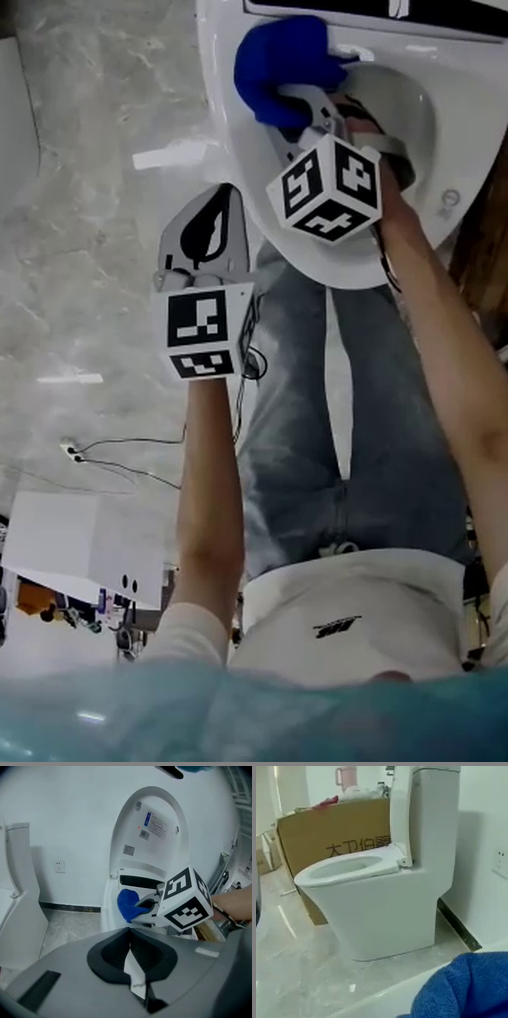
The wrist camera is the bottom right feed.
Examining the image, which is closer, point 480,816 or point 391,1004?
point 391,1004

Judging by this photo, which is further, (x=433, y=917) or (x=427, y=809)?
(x=433, y=917)

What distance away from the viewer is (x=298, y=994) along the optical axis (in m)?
0.673

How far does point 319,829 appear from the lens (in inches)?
37.18

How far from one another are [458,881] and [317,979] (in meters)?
0.813

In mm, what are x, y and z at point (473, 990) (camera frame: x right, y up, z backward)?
(53, -58, -79)

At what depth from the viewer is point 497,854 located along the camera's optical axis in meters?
0.470

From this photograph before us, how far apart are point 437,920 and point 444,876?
0.443 metres

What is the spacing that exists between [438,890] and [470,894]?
16.5 centimetres

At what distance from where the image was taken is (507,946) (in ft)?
0.385

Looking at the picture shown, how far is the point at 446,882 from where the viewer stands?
61.8 centimetres

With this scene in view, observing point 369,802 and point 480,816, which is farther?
point 369,802

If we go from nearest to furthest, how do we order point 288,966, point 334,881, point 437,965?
point 334,881 → point 437,965 → point 288,966

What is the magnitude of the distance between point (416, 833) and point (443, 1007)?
54.8 cm

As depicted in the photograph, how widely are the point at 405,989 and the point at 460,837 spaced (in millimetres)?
746

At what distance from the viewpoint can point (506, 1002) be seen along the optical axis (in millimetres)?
69

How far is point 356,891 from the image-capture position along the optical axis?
59.9 cm

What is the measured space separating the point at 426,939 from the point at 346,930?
0.363m

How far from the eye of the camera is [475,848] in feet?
1.943

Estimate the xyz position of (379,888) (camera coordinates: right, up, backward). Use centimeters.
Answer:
(-1.0, 1.4, -60.1)

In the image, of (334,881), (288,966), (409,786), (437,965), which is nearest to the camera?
(409,786)

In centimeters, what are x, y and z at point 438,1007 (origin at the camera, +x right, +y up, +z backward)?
(2.5, -5.6, -6.6)

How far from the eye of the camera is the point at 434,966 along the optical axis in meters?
0.663
